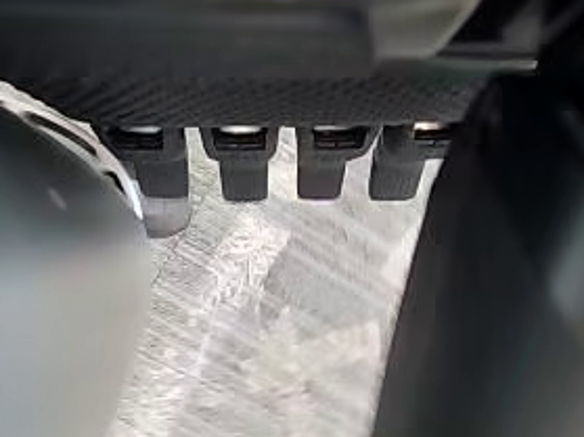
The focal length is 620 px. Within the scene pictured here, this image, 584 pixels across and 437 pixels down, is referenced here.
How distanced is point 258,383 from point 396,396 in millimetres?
655

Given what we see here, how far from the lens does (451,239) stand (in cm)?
5.7

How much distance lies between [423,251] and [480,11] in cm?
2.1

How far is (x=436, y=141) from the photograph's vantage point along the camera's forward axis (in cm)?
11.1

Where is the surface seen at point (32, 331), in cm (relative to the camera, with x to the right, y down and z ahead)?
(-3.8, 1.7, 8.9)

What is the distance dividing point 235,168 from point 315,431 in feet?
2.067

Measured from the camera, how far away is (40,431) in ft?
0.300

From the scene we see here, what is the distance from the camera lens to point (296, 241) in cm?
68.6

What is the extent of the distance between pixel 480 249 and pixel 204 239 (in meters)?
0.626

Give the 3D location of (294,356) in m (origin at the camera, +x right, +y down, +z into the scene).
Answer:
(0.005, 0.157, 0.697)

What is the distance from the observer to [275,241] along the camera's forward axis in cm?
68.2

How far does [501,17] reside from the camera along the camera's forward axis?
5.5 centimetres

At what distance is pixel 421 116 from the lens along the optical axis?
0.245 ft

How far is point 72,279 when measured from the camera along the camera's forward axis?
9.8 centimetres

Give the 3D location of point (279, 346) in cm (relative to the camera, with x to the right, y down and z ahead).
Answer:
(-1.2, 14.5, 69.3)

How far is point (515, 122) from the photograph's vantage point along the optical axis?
54 mm

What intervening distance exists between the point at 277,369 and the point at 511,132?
0.666 m
